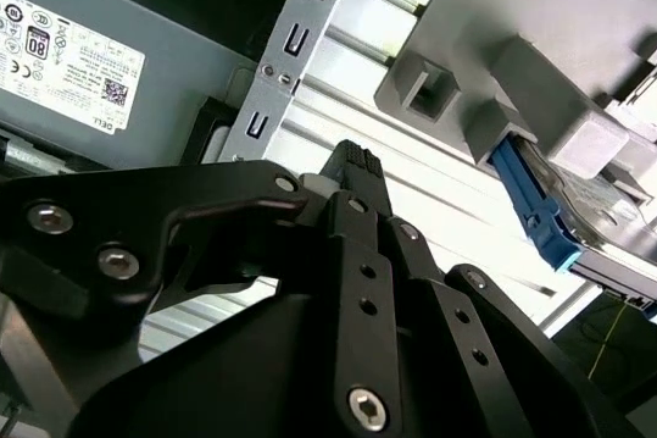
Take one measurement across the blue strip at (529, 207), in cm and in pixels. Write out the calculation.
True size ≈ 1.9 cm
Endpoints: (518, 214), (548, 197)
Size in pixels = sqrt((548 - 518)^2 + (214 - 197)^2) = 34 px
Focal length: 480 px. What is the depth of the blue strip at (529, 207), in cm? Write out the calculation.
Depth = focal length * true size / size in pixels = 480 * 1.9 / 34 = 26.8 cm
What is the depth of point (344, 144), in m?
0.161
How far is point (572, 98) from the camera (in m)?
0.229
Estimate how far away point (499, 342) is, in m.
0.108
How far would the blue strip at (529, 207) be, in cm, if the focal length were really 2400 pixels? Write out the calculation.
Depth = focal length * true size / size in pixels = 2400 * 1.9 / 34 = 134.1 cm
